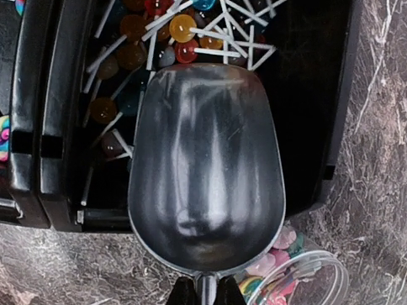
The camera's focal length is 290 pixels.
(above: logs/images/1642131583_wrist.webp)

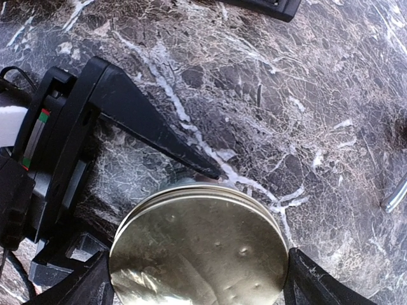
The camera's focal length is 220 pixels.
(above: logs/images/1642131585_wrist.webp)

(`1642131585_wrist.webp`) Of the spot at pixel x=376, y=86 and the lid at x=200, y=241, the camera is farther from the spot at pixel x=376, y=86.
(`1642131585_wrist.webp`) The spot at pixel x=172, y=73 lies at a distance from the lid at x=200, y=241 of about 115 millimeters.
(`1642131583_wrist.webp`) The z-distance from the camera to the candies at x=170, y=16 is 135 millimeters.
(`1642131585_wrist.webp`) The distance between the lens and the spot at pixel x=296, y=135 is 153 millimeters.
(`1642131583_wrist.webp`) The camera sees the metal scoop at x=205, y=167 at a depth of 111 millimeters.
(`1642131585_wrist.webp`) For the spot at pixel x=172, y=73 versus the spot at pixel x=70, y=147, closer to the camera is the spot at pixel x=70, y=147.
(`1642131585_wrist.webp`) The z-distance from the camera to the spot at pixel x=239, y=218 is 81 millimeters.
